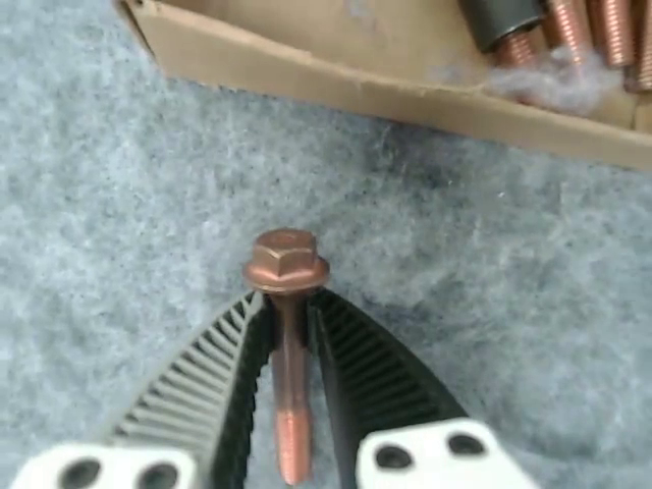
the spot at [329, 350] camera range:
101 mm
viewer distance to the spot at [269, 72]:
118 mm
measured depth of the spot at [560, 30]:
126 mm
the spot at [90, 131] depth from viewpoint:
126 mm
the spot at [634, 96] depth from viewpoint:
130 mm
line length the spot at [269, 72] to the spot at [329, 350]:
71 mm
